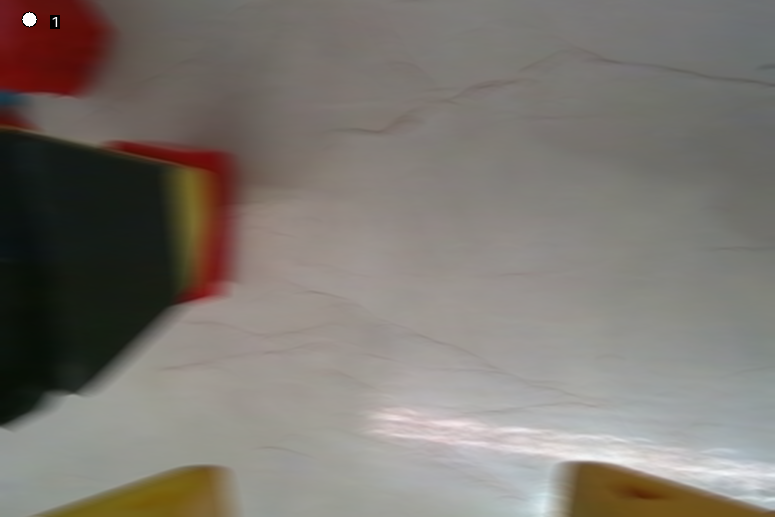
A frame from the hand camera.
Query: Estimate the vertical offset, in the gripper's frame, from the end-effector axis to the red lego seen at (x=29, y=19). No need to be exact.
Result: 56 millimetres up.
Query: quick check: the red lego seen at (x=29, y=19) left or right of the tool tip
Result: Left.
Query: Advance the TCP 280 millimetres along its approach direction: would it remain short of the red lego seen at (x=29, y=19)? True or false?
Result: False.
